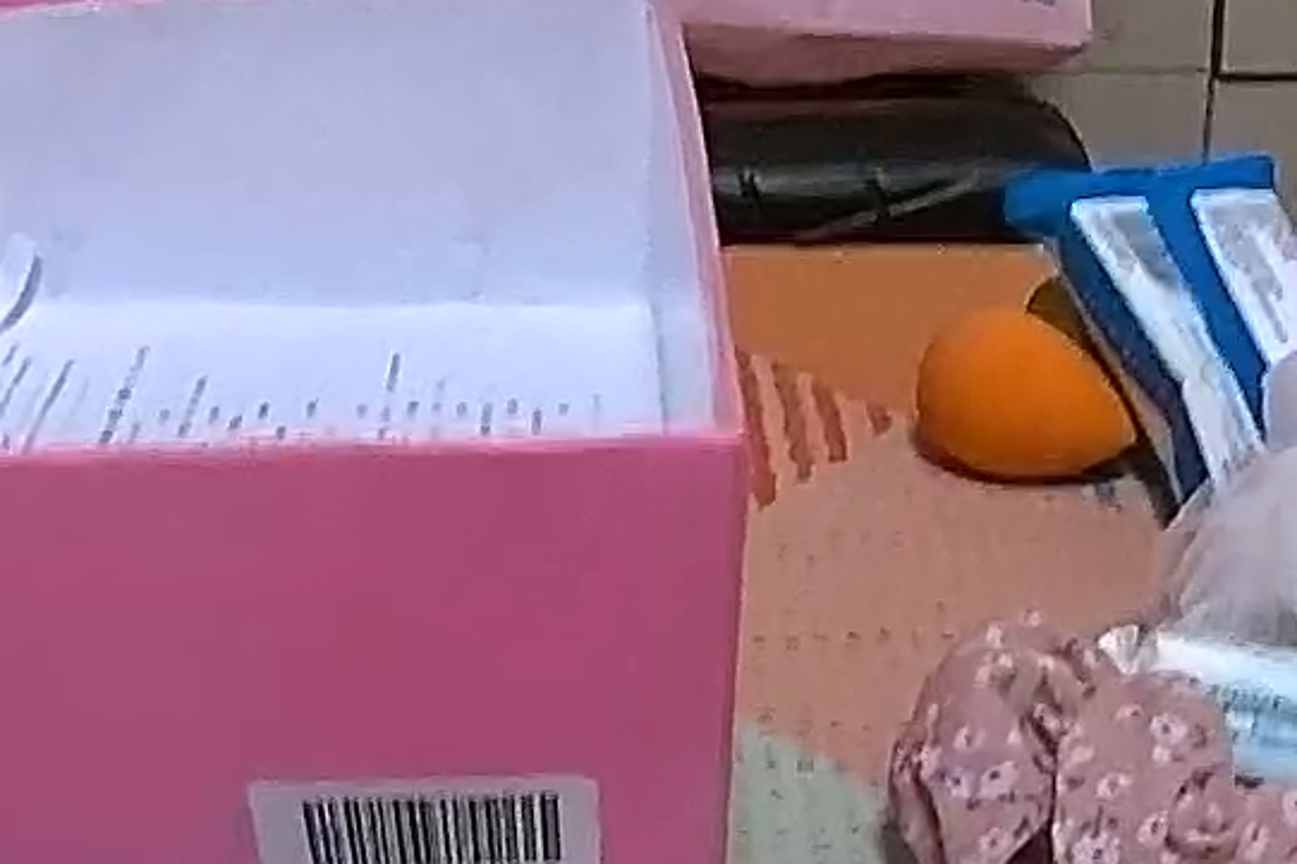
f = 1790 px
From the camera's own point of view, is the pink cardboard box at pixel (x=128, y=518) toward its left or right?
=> left
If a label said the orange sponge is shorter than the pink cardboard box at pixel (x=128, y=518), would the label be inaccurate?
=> no
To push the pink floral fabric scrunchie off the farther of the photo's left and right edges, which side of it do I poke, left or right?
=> right
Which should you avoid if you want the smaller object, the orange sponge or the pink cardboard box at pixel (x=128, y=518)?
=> the pink cardboard box
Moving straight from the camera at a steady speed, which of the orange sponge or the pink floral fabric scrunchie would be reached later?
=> the orange sponge
